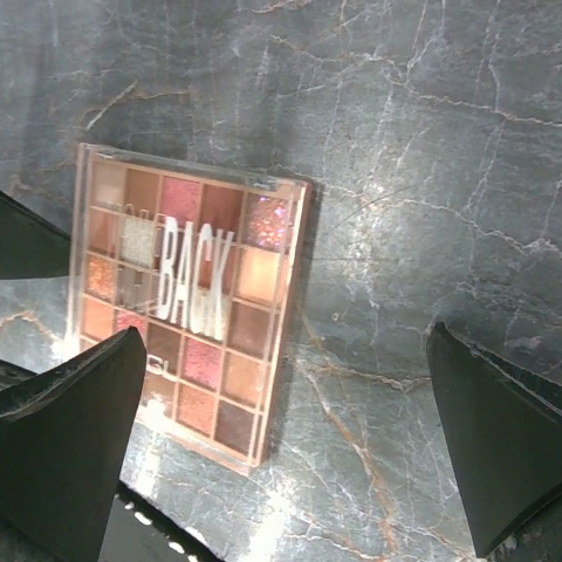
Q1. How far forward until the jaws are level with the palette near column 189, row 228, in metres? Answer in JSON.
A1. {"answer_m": 0.056}

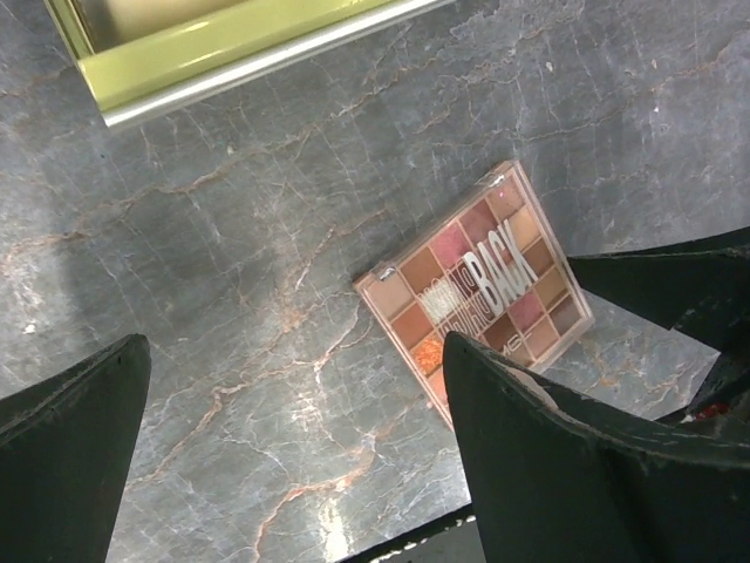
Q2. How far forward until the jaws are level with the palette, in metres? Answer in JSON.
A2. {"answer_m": 0.078}

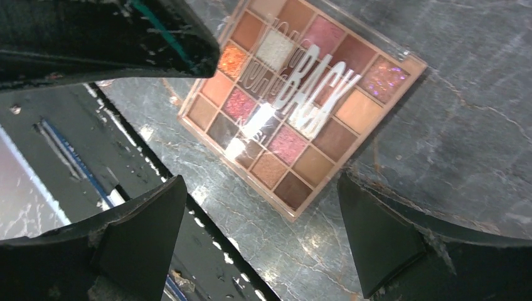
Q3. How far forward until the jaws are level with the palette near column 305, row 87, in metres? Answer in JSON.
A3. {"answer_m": 0.043}

